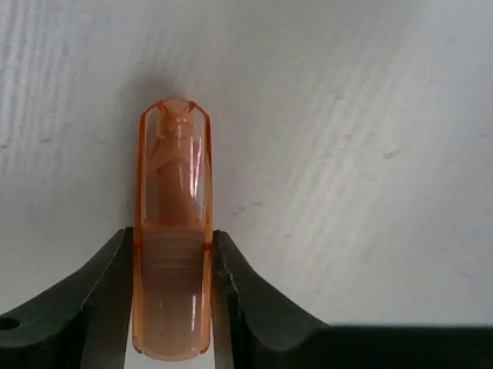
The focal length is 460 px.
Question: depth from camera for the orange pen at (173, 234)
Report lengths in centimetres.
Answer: Looks like 13.5cm.

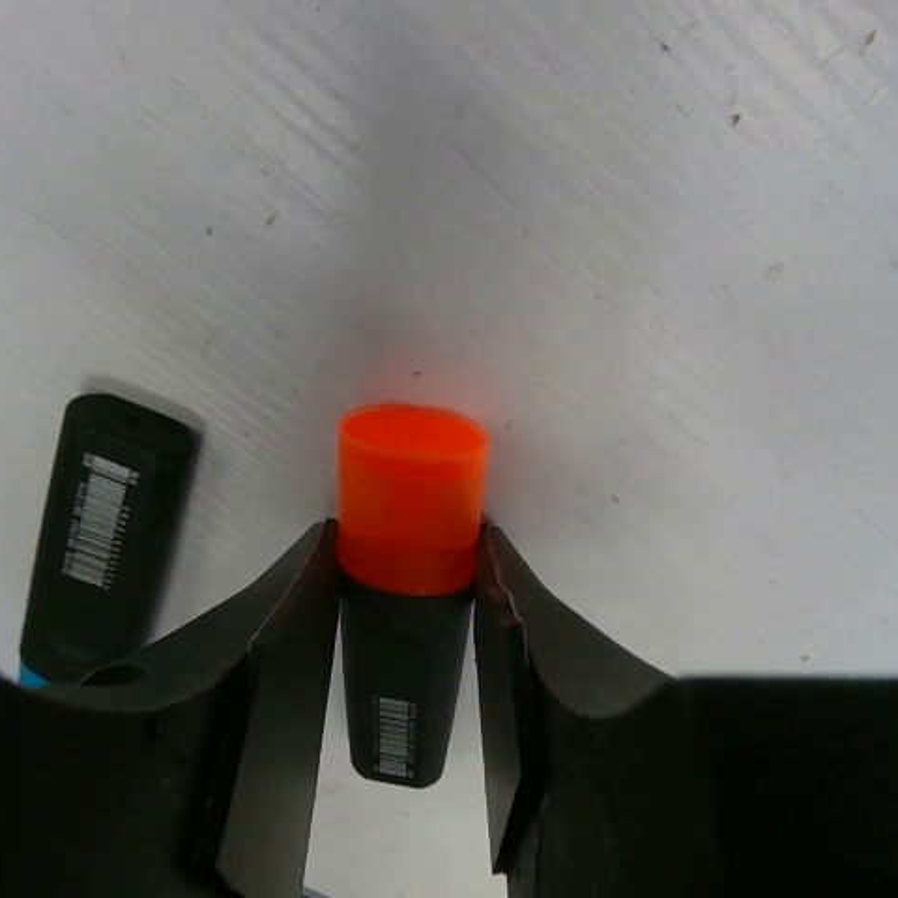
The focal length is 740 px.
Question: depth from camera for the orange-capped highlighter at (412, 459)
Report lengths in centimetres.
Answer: Looks like 12.1cm.

